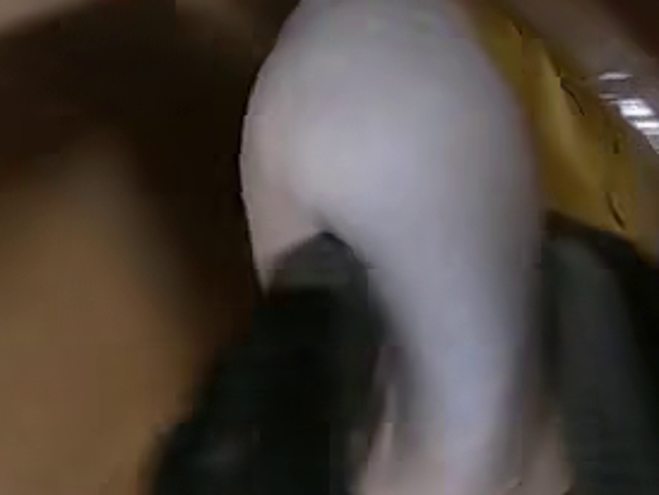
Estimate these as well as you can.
range the white egg plush seen at (405, 227) to the surface at (491, 428)	2.1 cm
range the surface at (472, 352) to the surface at (640, 277)	1.8 cm
range the surface at (455, 46) to the surface at (265, 248)	3.0 cm
range the surface at (292, 347) to the surface at (337, 46)	3.3 cm
